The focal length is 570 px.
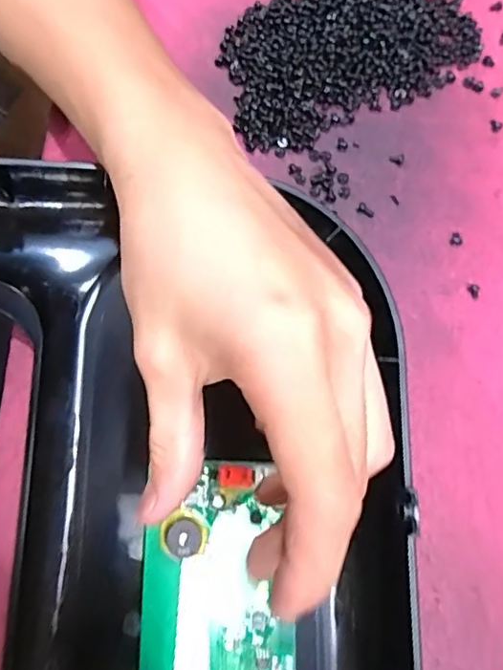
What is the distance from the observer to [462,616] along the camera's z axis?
26.9cm

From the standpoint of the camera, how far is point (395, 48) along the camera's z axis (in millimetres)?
278

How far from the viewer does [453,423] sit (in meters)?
0.276

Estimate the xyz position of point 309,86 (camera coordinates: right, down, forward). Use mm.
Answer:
(28, -124, 270)

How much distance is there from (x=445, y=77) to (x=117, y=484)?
25.6cm

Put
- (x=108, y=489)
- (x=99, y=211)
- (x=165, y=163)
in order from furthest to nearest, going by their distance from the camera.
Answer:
(x=108, y=489) > (x=99, y=211) > (x=165, y=163)

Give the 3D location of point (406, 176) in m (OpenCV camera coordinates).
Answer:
(0.075, -0.081, 0.283)

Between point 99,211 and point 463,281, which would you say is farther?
point 463,281

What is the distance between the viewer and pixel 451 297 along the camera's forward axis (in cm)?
28.2

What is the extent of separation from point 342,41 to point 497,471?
8.31 inches

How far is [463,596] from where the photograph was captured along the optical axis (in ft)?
0.885

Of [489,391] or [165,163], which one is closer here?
[165,163]

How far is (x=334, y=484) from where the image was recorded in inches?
6.02

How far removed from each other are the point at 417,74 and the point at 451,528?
0.212 metres

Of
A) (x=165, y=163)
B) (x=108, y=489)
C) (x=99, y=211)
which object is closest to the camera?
(x=165, y=163)

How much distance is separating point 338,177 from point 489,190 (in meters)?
0.075

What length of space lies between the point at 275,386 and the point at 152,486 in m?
0.067

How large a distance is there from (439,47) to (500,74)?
3.5cm

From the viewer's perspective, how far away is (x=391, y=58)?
0.279m

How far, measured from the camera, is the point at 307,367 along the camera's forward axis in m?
0.150

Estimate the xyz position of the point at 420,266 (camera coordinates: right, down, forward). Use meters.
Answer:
(0.078, -0.036, 0.280)

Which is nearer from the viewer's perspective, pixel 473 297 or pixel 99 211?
pixel 99 211

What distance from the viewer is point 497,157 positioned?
29.2 centimetres
